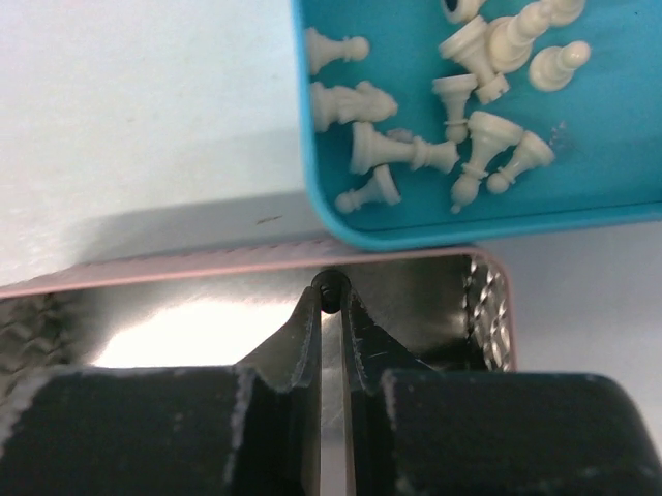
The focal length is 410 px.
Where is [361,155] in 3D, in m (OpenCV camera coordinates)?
(0.009, -0.034, 0.145)

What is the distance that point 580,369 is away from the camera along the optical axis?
167 mm

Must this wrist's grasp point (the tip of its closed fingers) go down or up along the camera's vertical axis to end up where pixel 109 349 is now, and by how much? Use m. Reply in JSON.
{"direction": "down", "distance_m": 0.025}

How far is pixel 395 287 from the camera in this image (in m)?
0.16

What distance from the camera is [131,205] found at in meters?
0.16

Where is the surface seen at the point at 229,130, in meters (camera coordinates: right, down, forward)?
(-0.042, -0.047, 0.159)

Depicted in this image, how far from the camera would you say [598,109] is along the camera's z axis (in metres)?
0.15

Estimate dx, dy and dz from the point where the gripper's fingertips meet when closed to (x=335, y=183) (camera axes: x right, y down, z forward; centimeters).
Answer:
(0.1, -4.3, 0.9)

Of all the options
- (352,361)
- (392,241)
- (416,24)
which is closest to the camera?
(352,361)

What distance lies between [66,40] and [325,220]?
0.13 m

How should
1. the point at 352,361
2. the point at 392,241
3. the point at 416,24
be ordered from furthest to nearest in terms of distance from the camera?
the point at 416,24
the point at 392,241
the point at 352,361

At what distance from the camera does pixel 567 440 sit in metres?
0.03

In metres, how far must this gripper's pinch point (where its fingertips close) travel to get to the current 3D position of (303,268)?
0.02

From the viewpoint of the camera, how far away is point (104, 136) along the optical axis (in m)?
0.16

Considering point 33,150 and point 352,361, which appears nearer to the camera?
point 352,361

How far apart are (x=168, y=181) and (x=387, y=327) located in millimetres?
106

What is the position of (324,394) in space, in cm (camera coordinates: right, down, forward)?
(-0.5, 6.1, 17.1)

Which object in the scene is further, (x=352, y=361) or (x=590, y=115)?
(x=590, y=115)

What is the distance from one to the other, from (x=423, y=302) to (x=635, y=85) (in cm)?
11.5

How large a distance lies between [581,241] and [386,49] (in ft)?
0.35

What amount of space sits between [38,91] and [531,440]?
0.656 ft

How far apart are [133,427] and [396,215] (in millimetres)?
137

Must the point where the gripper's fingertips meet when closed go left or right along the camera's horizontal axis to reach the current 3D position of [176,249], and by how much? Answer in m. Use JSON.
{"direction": "left", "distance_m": 0.064}

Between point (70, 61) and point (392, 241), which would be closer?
point (392, 241)

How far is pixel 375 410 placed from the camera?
43mm

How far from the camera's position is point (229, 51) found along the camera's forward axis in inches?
6.10

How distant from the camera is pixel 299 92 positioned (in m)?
0.11
